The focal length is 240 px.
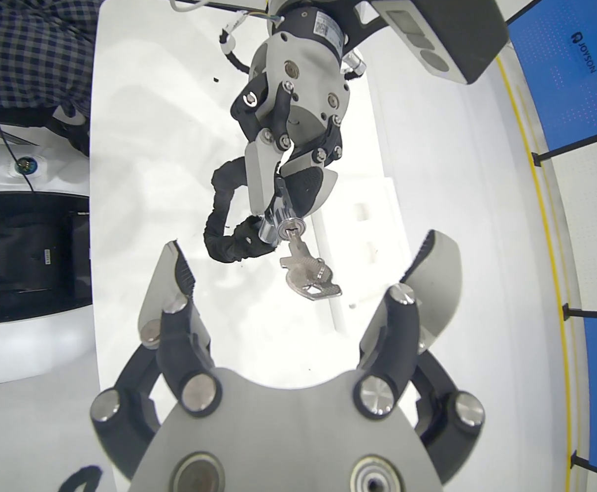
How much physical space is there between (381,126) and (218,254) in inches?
59.39

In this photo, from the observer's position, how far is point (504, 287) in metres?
1.679

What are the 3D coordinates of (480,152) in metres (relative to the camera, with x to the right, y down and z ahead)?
(1.424, -0.726, 1.740)

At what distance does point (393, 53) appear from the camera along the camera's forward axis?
150.2cm

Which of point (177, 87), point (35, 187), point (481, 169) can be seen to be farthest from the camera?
point (481, 169)

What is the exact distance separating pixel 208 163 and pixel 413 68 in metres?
1.876

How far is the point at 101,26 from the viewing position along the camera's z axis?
367 mm

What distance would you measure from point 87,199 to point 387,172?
137.6 centimetres

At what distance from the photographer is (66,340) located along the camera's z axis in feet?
1.685

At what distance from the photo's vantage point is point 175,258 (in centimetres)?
10.1

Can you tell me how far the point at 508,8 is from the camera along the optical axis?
2.021m

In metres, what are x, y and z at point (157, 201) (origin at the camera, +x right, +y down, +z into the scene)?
(-0.241, -0.075, 0.387)

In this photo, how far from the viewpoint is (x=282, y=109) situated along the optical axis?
14.5 centimetres

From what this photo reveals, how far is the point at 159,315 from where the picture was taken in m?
0.087

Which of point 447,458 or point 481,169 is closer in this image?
point 447,458

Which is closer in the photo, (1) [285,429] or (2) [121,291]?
(1) [285,429]

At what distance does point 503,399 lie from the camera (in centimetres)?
156.7

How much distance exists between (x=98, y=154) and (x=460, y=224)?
186.0 centimetres

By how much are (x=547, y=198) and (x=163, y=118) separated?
121.52 inches

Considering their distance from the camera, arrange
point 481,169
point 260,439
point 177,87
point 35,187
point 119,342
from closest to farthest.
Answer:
1. point 260,439
2. point 119,342
3. point 177,87
4. point 35,187
5. point 481,169

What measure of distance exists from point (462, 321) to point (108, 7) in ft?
6.613

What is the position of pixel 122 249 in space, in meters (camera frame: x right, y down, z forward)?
(-0.283, 0.006, 0.365)
